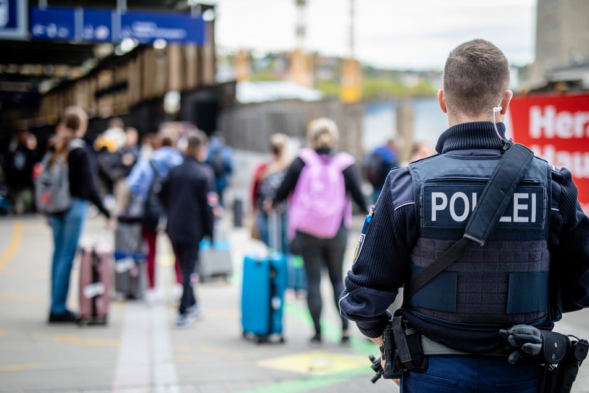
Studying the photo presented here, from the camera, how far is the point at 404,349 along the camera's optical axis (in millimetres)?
2436

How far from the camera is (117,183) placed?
44.6 feet

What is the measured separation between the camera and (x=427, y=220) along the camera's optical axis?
2.38m

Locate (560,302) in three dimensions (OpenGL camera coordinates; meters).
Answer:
(0.93, -0.37, -2.57)

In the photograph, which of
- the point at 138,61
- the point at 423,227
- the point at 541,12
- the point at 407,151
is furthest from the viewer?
the point at 138,61

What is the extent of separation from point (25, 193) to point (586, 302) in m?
17.7

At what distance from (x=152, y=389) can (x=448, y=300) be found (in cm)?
336

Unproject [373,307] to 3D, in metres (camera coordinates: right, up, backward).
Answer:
(0.27, -0.37, -2.46)

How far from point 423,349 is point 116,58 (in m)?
35.8

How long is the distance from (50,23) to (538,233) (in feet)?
54.7

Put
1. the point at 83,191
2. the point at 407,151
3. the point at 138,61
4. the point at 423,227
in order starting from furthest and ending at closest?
the point at 138,61, the point at 407,151, the point at 83,191, the point at 423,227

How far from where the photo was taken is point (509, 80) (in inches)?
97.3

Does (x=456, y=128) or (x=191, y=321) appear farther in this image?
(x=191, y=321)

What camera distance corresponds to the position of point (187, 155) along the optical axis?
7496 mm

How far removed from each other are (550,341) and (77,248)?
5.76 m

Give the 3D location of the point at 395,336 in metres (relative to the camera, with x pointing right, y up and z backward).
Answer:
(0.34, -0.47, -2.48)

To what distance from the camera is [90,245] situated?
7336mm

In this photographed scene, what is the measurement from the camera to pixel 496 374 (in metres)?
2.35

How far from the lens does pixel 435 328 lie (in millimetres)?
2389

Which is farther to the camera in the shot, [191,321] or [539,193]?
[191,321]

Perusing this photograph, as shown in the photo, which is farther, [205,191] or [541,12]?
[205,191]

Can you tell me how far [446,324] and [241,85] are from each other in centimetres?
2219

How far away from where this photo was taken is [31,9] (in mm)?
17141
